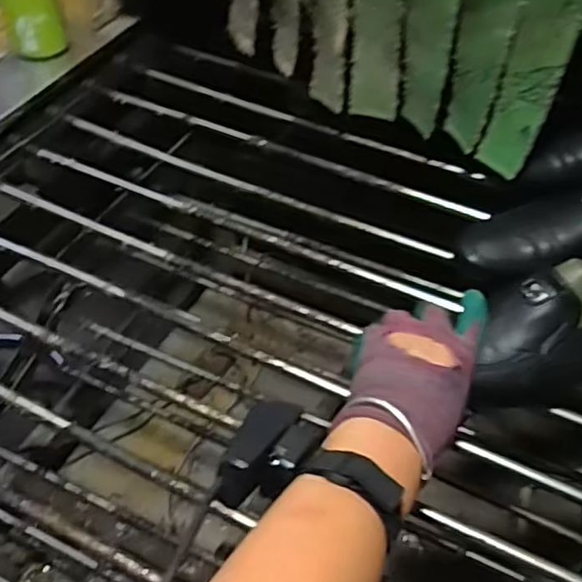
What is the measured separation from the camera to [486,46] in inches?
23.82

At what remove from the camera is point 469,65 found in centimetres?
63.2

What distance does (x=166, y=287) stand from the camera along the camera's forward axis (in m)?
1.268

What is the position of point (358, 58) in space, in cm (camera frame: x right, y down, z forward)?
(7.2, -24.4, 69.0)

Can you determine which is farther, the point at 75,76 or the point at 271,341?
the point at 271,341

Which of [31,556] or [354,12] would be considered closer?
[354,12]

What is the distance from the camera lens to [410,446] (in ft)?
1.265

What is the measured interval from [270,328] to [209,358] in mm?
143

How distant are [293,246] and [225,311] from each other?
30.98 inches

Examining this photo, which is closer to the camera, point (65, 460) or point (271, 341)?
point (65, 460)

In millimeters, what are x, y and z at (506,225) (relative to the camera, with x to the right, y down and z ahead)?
(209, -63, 616)

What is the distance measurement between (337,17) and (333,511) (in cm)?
52.5

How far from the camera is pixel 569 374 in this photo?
1.659 ft

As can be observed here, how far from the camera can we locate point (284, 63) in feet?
2.371

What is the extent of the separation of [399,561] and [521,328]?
675 mm

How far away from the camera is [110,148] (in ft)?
3.305

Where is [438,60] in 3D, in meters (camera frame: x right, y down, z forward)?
(0.147, -0.228, 0.642)

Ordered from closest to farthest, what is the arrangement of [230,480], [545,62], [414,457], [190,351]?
[230,480]
[414,457]
[545,62]
[190,351]

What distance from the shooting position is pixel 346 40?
678 mm

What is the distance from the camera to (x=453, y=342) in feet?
1.527

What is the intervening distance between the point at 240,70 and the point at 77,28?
0.211m

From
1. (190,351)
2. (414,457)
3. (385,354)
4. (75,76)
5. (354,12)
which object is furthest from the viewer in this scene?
(190,351)

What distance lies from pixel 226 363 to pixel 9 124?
686 millimetres
